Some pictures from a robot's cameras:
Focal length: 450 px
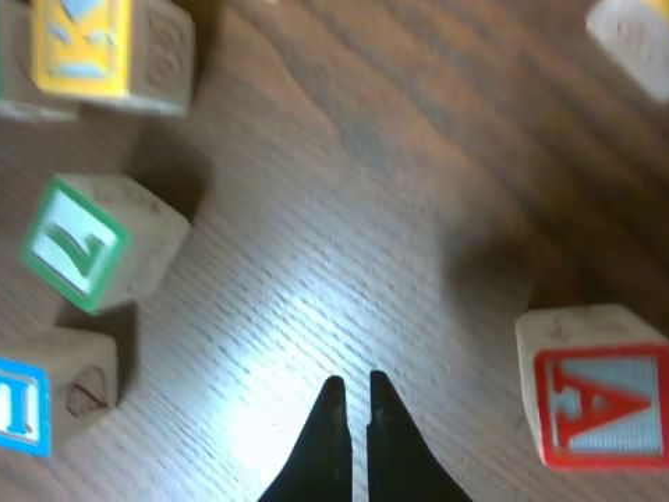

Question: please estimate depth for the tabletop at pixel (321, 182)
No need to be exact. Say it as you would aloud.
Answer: One hundred thirty-nine millimetres

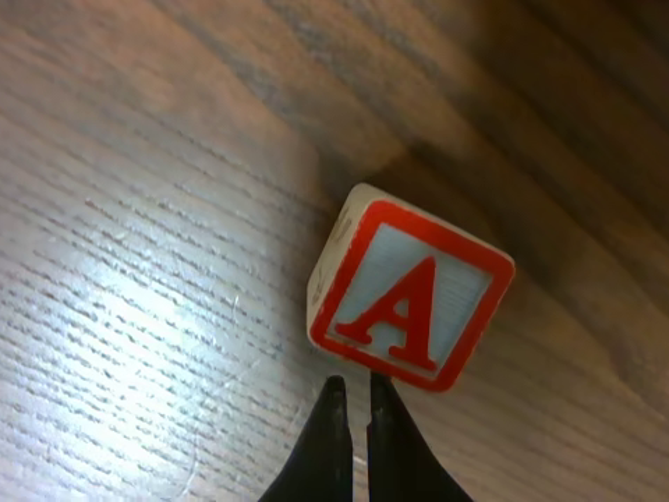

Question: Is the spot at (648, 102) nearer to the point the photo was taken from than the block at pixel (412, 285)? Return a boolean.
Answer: False

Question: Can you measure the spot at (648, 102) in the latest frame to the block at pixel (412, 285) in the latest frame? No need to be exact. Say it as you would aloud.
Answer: Seventy-seven millimetres

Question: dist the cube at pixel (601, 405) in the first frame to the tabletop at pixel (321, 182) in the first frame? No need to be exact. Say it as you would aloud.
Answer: Ninety-three millimetres

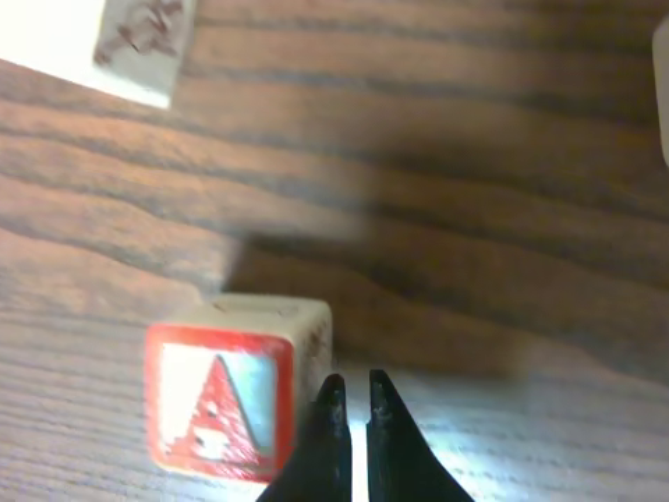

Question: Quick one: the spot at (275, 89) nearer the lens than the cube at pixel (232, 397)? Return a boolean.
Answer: False

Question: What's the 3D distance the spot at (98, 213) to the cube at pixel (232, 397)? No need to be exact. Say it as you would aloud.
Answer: Sixty-eight millimetres

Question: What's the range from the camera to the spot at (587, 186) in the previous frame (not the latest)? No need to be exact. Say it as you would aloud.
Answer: One hundred seven millimetres

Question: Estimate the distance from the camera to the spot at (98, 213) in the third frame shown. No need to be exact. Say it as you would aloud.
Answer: One hundred twenty millimetres

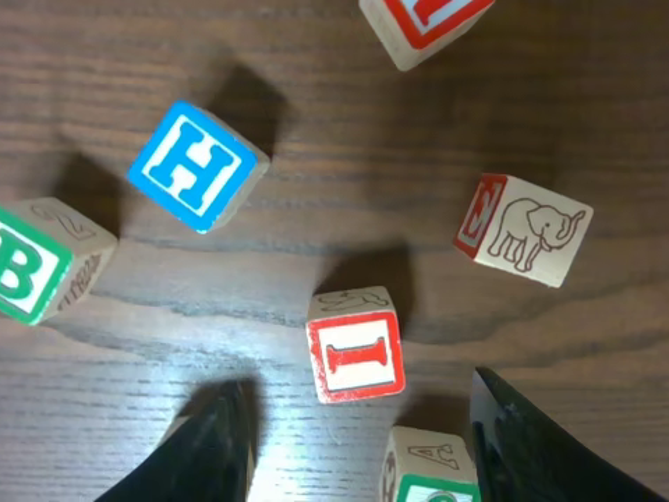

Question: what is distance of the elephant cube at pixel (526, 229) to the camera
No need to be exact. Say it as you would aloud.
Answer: One hundred forty-one millimetres

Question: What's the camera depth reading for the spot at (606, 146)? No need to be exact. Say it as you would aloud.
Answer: One hundred sixty-seven millimetres

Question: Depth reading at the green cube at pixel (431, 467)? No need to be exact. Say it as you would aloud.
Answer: One hundred sixty-two millimetres

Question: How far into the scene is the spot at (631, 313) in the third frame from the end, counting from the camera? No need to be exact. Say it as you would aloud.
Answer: One hundred fifteen millimetres

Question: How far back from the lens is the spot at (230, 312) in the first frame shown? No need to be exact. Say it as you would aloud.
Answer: One hundred fifty-three millimetres

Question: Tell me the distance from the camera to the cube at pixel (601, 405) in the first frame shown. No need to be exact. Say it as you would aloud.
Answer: Ninety-eight millimetres

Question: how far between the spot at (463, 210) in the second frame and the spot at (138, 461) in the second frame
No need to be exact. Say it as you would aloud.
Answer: One hundred four millimetres

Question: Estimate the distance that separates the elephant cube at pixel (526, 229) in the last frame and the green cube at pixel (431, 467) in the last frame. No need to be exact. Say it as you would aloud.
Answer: Ninety-two millimetres

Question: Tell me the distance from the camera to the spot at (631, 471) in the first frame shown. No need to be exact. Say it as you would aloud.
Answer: One hundred twenty-six millimetres

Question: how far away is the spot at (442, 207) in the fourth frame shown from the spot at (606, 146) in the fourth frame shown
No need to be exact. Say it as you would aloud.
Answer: Sixty-six millimetres

